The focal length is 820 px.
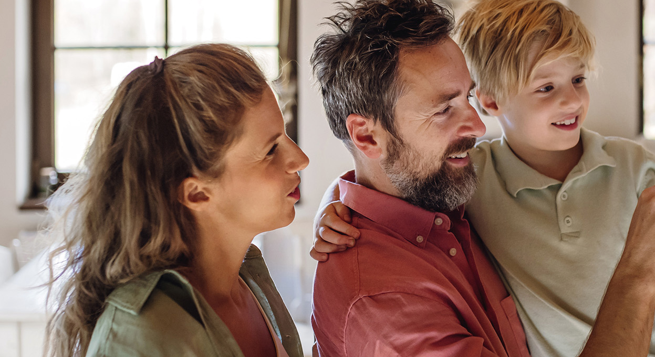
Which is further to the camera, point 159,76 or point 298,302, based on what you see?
point 298,302

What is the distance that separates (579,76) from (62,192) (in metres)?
0.89

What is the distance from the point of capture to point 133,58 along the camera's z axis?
14.1 ft

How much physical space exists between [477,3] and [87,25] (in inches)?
125

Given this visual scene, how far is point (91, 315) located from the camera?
1074mm

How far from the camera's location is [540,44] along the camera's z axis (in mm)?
1388

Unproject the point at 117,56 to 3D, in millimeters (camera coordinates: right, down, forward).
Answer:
(-1071, -625, 4277)

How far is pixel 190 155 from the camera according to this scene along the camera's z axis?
42.2 inches

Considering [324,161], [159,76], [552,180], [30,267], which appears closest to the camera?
[159,76]

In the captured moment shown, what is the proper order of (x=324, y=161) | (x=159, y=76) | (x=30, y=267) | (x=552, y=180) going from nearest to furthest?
(x=159, y=76), (x=552, y=180), (x=30, y=267), (x=324, y=161)

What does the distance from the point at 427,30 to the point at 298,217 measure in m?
3.00

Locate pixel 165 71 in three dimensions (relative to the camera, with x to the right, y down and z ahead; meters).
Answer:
(-0.21, -0.14, 1.09)

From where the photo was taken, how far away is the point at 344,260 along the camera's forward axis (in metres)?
1.21

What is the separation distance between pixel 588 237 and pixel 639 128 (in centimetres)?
301

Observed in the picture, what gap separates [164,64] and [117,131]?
0.11 m

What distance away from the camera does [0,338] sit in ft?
9.80

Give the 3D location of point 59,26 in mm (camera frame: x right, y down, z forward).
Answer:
(-1361, -776, 4273)

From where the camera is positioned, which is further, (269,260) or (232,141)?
(269,260)

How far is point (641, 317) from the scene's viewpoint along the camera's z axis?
3.46 ft

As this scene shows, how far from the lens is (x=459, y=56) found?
1.26 m

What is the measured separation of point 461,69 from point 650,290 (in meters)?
0.43

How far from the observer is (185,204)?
1096 mm

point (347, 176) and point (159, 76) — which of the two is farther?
point (347, 176)
